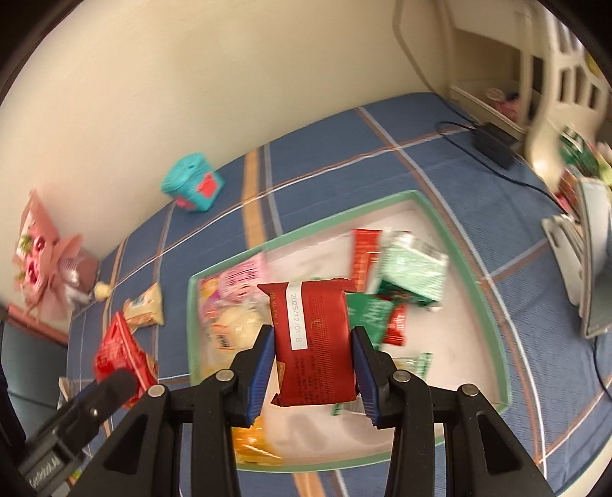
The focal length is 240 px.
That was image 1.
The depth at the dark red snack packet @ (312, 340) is 11.3cm.
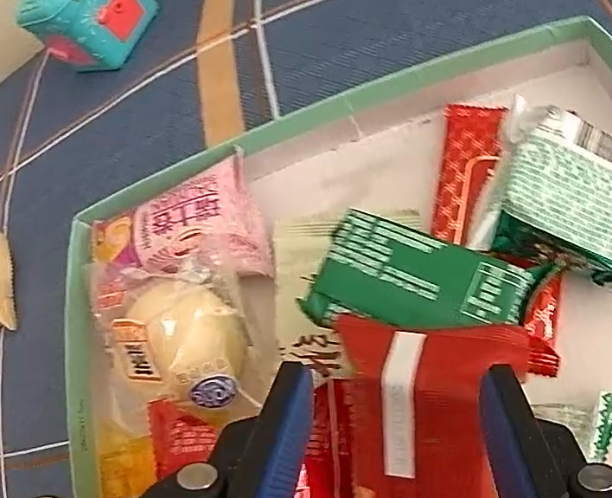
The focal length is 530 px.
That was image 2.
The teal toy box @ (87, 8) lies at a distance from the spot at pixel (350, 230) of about 28.5cm.
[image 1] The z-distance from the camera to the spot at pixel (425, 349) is 18.1cm.
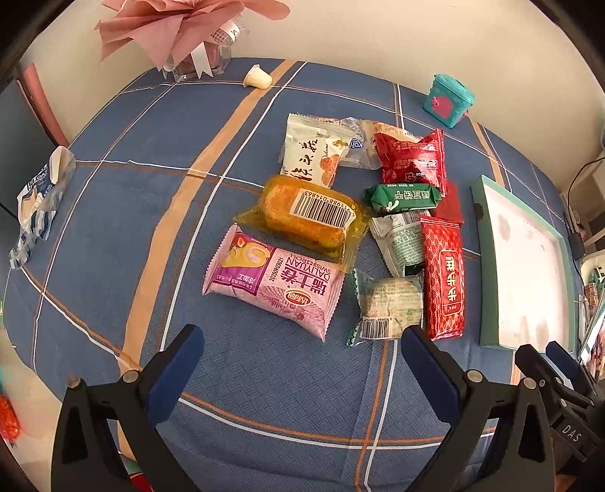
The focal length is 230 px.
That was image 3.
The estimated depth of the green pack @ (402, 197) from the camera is 19.6cm.
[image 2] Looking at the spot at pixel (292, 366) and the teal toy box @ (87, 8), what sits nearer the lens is the spot at pixel (292, 366).
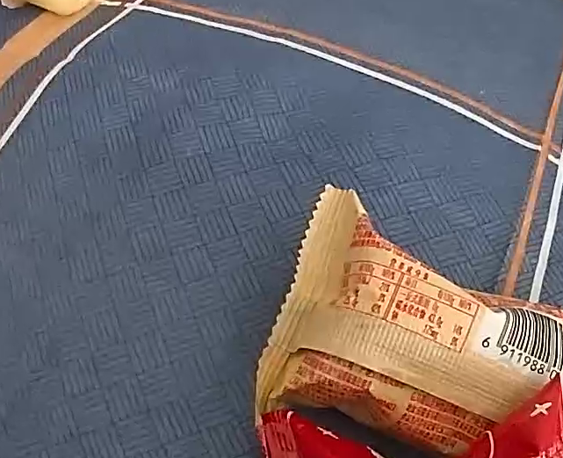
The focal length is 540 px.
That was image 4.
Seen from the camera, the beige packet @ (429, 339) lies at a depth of 11.4cm.
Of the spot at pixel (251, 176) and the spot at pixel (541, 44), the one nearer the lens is the spot at pixel (251, 176).
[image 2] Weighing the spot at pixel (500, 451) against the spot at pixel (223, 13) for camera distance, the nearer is the spot at pixel (500, 451).
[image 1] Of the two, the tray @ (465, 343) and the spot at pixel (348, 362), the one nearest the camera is the spot at pixel (348, 362).
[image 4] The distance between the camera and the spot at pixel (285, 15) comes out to 22.9cm.
